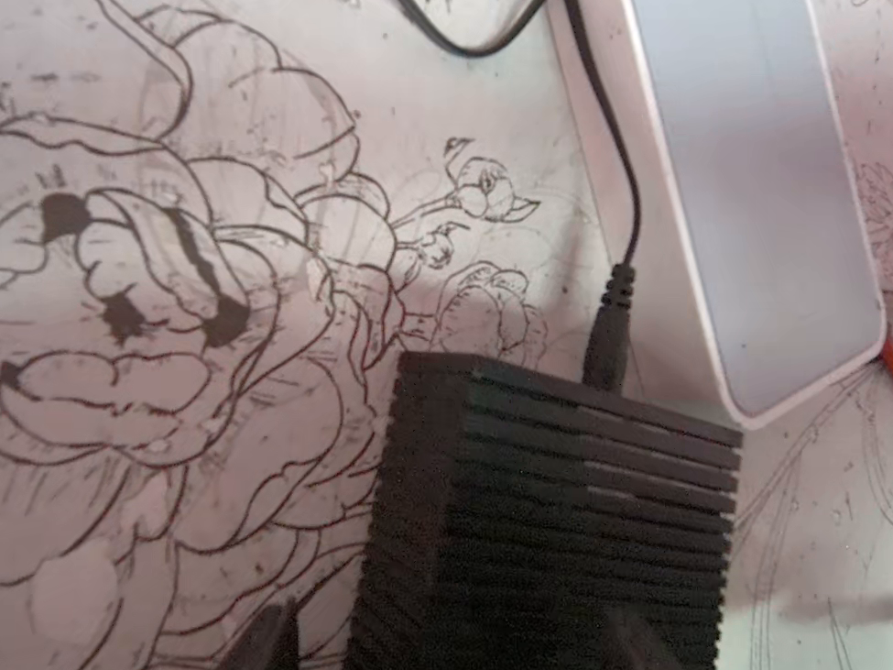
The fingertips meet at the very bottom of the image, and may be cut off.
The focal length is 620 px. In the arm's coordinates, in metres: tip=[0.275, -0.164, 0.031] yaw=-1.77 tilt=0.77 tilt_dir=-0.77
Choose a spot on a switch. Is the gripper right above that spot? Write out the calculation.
Switch: at (555, 498)
Spot straight below the gripper: (443, 649)
Gap right in the picture ≈ 0.018 m
Gap up in the picture ≈ 0.020 m
Picture right, in the arm's axes = (cos(yaw), sin(yaw)) = (cos(-1.77), sin(-1.77)) = (-0.198, -0.980)
Picture up, in the arm's axes = (-sin(yaw), cos(yaw)) = (0.980, -0.198)
Move = gap right × picture right + gap up × picture up = 0.018 × (-0.198, -0.980) + 0.020 × (0.980, -0.198) = (0.016, -0.022) m
New position = tip + move = (0.275, -0.164) + (0.016, -0.022) = (0.291, -0.186) m
Distance to move = √(0.016² + (-0.022)²) = 0.027 m
Lined up (within 0.02 m)? 0.027 ≥ 0.02, so no
